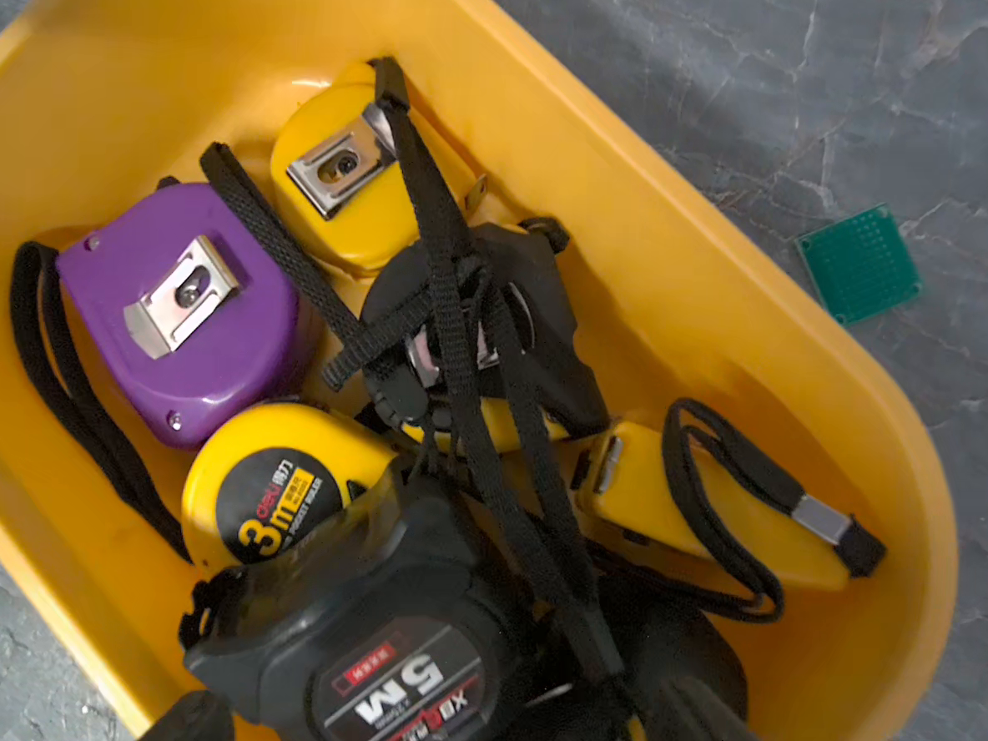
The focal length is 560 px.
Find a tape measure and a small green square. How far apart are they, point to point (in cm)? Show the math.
Tape measure: pixel (282, 468), depth: about 15.9 cm
Small green square: pixel (855, 253), depth: about 18.0 cm
Gap across the image: about 18.9 cm
Depth gap = 18.0 - 15.9 = 2.1 cm
Straight-line distance = sqrt(gap across the image^2 + depth gap^2) = sqrt(18.9^2 + 2.1^2) = 19.0 cm
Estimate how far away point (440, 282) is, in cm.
14.0
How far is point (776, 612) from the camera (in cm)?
11.9
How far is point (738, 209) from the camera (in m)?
0.186
